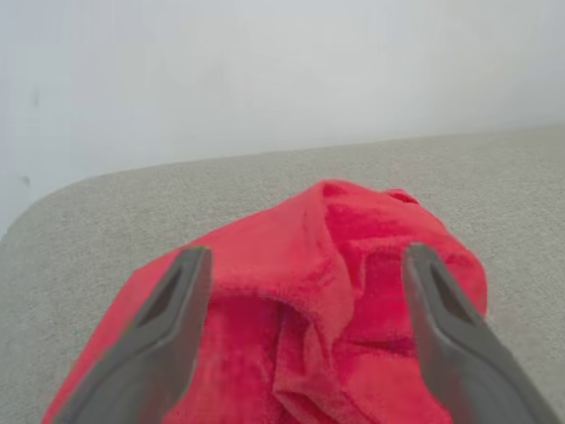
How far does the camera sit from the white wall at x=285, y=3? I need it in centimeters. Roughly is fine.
48
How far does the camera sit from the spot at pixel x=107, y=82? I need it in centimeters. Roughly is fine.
49
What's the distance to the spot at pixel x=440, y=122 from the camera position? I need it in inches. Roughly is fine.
25
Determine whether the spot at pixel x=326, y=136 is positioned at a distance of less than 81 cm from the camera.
Yes.
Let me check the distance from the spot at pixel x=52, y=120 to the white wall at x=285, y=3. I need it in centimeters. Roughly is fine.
26
